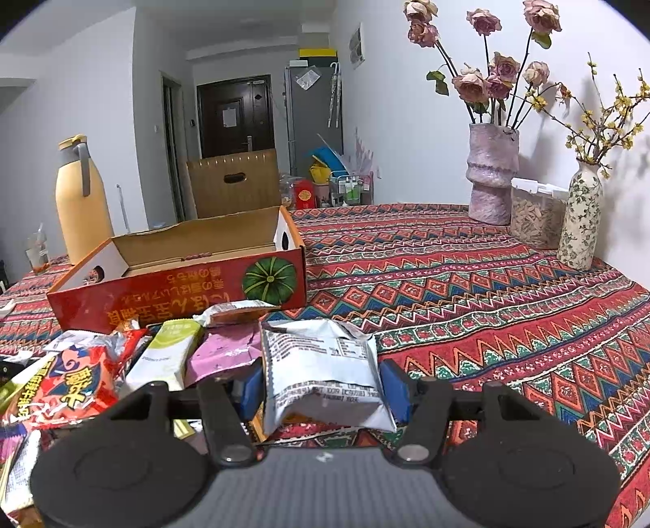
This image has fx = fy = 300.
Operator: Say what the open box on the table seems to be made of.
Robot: Printed cardboard
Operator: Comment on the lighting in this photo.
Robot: The scene is brightly and fairly evenly lit.
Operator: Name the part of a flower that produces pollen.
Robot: Pollen is produced by the anther, which is part of the stamen.
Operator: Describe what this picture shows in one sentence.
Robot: A table with a colourful patterned cloth holds snack packets, an open cardboard box, a tan jug and vases of flowers, with a black gripper at the bottom edge and a dark door in the background.
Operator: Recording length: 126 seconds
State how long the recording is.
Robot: The recording is 126 seconds long.
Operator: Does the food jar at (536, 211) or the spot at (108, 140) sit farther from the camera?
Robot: The spot at (108, 140)
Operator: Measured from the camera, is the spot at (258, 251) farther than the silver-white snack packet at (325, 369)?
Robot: Yes
